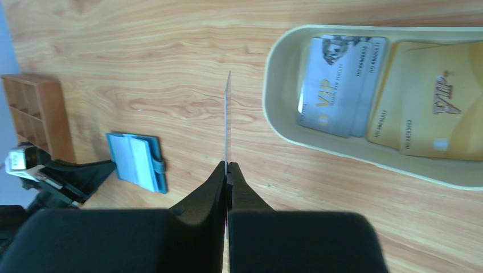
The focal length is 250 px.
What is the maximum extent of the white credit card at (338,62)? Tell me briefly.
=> At its longest, the white credit card at (338,62) measures roughly 8.7 centimetres.
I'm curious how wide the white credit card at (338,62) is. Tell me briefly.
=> Measured across, the white credit card at (338,62) comes to 5.2 centimetres.
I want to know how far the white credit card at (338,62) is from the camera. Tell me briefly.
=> The estimated depth of the white credit card at (338,62) from the camera is 21.9 centimetres.
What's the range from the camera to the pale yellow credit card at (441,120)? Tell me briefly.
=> The range from the camera to the pale yellow credit card at (441,120) is 18.8 centimetres.
